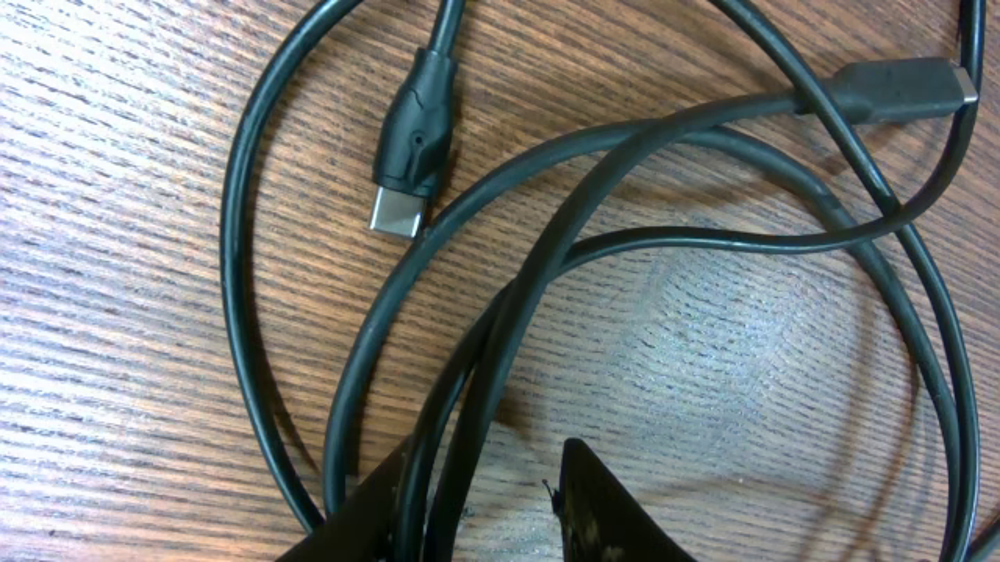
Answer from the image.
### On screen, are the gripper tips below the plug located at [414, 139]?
yes

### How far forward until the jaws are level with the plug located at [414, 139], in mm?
8 mm

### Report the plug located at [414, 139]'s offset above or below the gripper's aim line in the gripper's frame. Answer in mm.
up 58 mm

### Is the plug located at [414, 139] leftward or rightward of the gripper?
left

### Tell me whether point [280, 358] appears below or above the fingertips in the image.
above

